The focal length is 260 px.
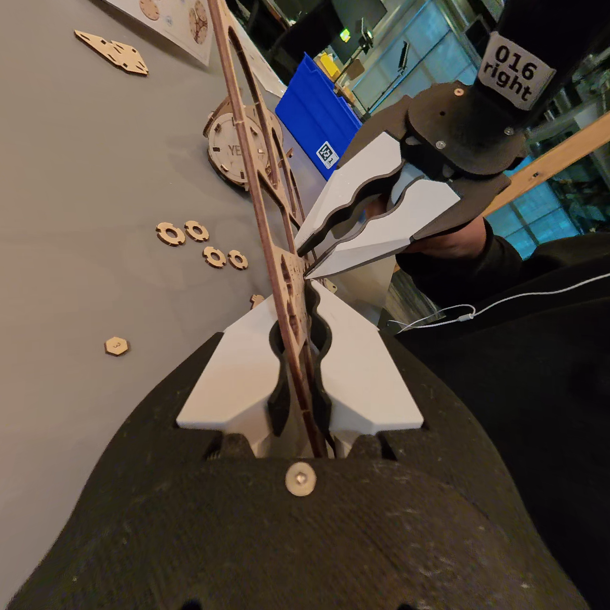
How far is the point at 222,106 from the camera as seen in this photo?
0.697 feet

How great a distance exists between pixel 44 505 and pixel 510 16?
27.1 centimetres

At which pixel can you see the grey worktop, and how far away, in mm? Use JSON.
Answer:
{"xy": [82, 198], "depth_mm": 139}

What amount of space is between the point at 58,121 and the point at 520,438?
346mm

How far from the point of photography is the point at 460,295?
309 mm

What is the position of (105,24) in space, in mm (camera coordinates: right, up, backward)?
(-183, 257, -234)

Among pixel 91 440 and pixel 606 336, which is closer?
pixel 91 440

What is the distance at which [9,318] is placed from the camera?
96mm

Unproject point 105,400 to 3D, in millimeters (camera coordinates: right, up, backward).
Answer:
(-82, -39, -104)

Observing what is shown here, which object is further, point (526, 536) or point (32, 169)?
point (32, 169)

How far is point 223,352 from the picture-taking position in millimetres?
85

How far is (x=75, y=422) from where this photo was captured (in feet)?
0.312

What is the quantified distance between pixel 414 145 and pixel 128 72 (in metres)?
0.255

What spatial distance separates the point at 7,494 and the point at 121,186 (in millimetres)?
158

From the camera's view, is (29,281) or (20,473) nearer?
(20,473)

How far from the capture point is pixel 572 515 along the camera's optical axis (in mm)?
132

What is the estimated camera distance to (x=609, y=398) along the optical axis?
15.2 cm

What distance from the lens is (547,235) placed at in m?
4.805
